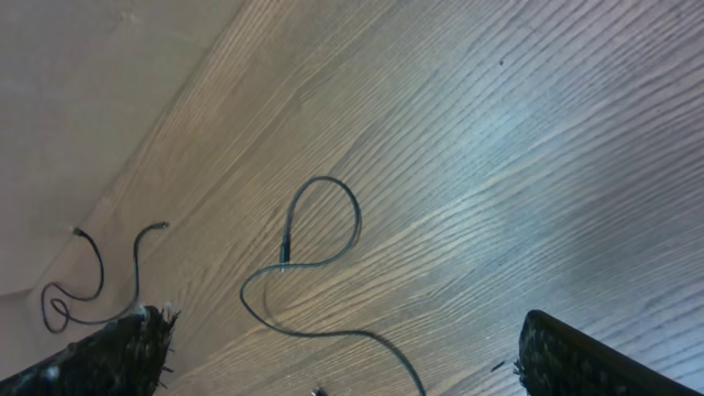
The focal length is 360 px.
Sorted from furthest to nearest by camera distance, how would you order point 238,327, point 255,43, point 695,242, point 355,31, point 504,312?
point 238,327, point 255,43, point 355,31, point 504,312, point 695,242

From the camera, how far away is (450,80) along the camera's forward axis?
14.56 inches

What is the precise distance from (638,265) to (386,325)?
25.6 centimetres

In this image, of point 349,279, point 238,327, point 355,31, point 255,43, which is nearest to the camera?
point 355,31

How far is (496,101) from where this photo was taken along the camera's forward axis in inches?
13.80

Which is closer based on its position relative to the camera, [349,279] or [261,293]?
[349,279]

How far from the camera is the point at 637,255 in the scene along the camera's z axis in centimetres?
30.7

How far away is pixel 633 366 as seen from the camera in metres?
0.066

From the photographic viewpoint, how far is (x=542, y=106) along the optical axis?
33.2cm

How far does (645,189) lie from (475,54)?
0.635ft

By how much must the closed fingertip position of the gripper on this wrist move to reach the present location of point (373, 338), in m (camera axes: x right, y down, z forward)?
(0.030, 0.139, 0.341)

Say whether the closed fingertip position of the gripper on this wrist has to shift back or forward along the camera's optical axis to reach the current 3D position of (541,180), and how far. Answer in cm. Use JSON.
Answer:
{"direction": "forward", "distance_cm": 24.3}

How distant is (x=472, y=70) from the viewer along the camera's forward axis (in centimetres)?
35.9

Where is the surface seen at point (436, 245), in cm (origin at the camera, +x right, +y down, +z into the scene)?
(9.5, 5.4, 39.1)

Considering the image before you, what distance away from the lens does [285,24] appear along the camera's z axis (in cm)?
46.0

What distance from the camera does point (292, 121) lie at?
1.534 feet

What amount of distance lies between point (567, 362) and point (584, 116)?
0.310 m

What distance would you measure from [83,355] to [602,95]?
38.4 centimetres

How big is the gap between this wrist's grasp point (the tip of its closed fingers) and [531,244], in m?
0.308

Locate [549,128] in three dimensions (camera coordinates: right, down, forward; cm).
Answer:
(18.7, -6.4, 33.1)

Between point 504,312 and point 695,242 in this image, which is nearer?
point 695,242

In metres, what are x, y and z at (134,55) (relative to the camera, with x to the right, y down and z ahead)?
(-0.285, -0.187, 0.471)

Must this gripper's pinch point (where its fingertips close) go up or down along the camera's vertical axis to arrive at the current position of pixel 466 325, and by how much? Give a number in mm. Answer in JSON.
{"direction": "down", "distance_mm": 103}

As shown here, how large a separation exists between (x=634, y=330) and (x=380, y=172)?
0.281 m

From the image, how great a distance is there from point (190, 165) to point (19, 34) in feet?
0.809

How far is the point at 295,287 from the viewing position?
1.596ft

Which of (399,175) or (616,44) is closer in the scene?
(616,44)
